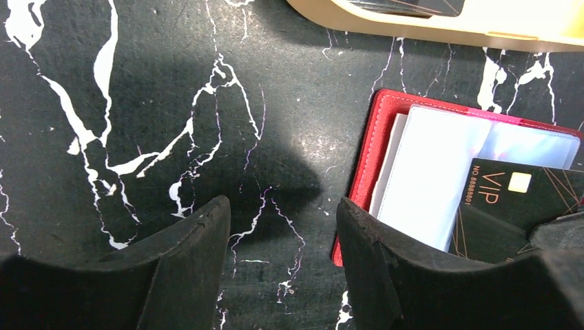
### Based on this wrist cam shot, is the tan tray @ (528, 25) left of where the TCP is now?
no

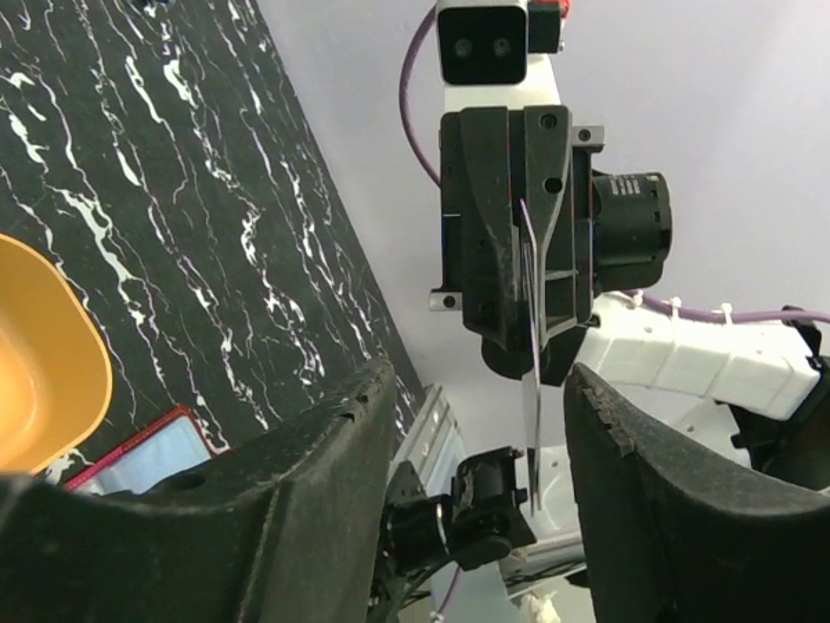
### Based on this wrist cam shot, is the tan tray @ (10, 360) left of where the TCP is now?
yes

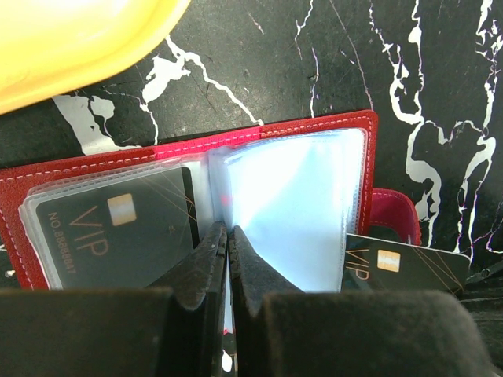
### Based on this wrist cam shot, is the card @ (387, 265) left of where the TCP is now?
no

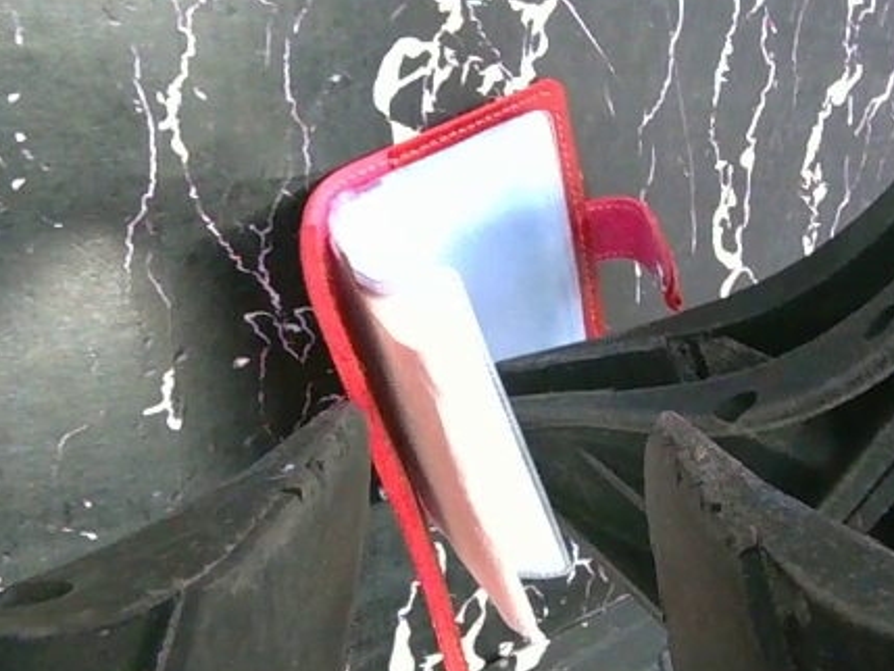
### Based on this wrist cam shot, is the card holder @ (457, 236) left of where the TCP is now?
yes

